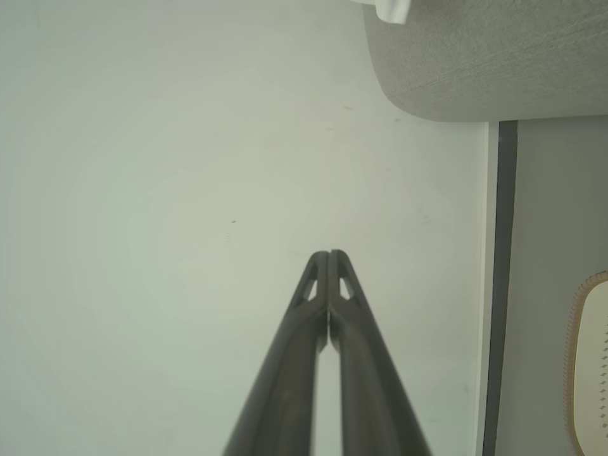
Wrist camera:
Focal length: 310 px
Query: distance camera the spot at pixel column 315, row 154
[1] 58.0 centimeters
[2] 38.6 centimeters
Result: [1] 58.0 centimeters
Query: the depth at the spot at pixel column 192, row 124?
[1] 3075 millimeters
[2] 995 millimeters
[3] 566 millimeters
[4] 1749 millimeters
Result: [3] 566 millimeters
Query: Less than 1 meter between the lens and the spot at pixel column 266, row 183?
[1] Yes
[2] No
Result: [1] Yes
